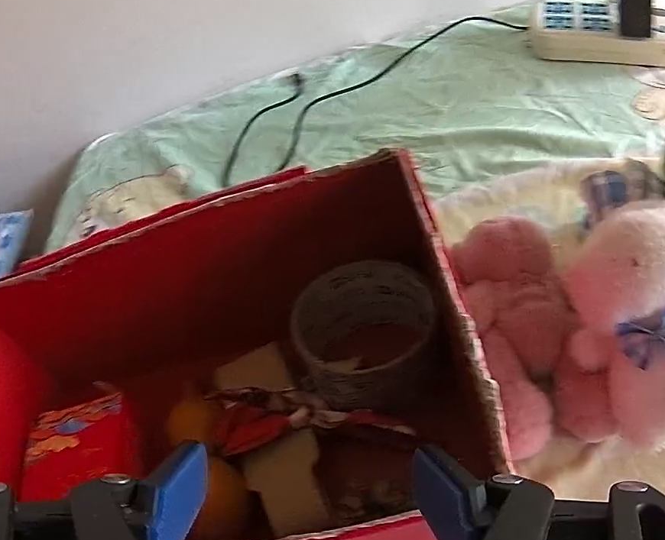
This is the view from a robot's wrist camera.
Estimate how far from the lens the spot at 338,287 is. (in inches)

13.9 in.

please estimate depth for the spot at 272,92
(in inches)

25.4 in.

What's the straight distance from the spot at 101,432 over to the spot at 338,287? (in inches)

6.9 in.

Need depth of the spot at 101,432 from the camera. (in inches)

12.7 in.

I'd like the distance from the camera to the spot at 183,368. (in inches)

15.7 in.

Tell me how far into the scene the spot at 260,461 sits, measured from the camera. (in inches)

11.8 in.

